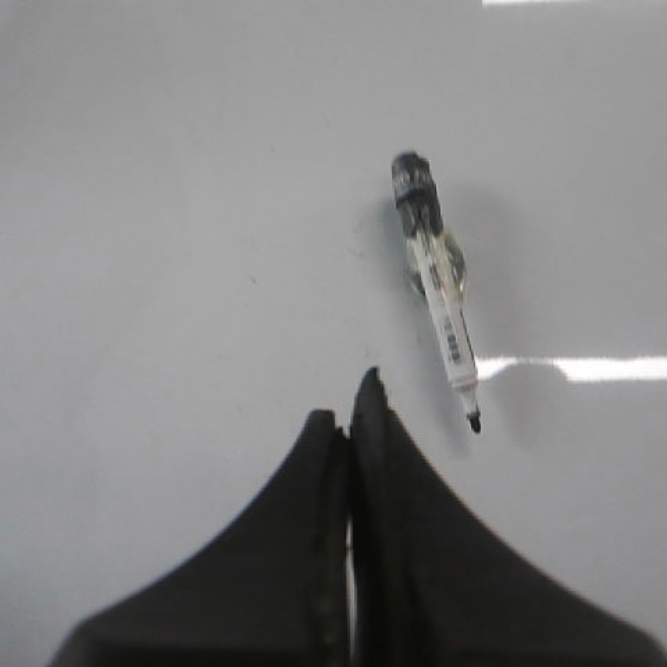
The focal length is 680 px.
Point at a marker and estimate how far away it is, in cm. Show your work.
Pixel: (432, 250)
Opposite edges: (411, 153), (473, 429)
Span in pixels = √((473 - 411)² + (429 - 153)²) = 283 px
Physical span ≈ 13.8 cm
Distance = focal length · physical span / span in pixels = 680 · 13.8 / 283 = 33.2 cm
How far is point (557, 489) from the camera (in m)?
0.34
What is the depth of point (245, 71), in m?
0.38
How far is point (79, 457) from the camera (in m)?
0.36
